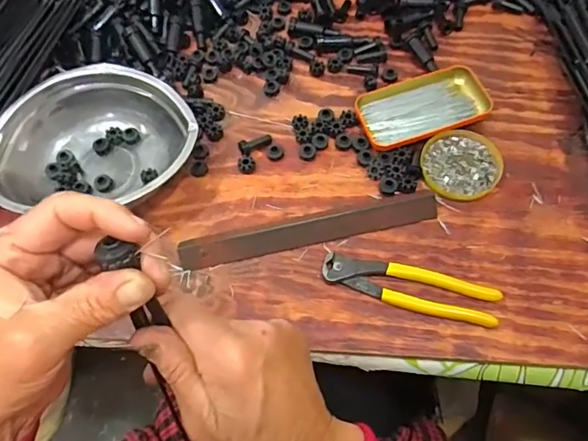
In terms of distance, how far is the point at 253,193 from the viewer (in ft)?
1.764

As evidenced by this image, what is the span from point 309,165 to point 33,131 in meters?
0.315

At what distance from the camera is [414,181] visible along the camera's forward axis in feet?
1.714

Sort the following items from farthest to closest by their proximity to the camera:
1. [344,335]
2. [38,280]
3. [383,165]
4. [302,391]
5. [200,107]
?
[200,107] > [383,165] > [344,335] > [302,391] > [38,280]

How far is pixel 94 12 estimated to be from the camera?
2.114 ft

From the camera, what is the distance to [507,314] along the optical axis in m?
0.459

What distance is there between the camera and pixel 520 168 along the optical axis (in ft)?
1.767

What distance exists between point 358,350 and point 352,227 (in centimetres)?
12.4

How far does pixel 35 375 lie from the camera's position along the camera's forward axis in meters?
0.218

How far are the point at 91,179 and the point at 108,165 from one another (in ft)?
0.088

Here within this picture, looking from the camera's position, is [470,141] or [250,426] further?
[470,141]

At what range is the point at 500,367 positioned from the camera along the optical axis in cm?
46.2

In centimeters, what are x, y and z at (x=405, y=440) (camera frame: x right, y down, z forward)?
(12.2, 24.0, 53.3)

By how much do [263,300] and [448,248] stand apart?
19.2cm

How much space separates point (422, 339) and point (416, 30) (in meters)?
0.393

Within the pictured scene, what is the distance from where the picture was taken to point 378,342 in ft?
1.498

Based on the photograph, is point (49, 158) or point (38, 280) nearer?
point (38, 280)

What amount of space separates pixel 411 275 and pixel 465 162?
0.501ft

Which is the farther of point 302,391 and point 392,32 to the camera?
point 392,32

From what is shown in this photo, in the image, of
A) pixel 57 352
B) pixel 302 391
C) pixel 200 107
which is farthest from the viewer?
pixel 200 107

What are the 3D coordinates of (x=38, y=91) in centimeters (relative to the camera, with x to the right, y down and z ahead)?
(-28.8, -14.5, 55.0)

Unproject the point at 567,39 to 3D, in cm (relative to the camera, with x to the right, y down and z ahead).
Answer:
(31.7, -20.9, 56.5)

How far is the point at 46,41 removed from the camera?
23.41 inches
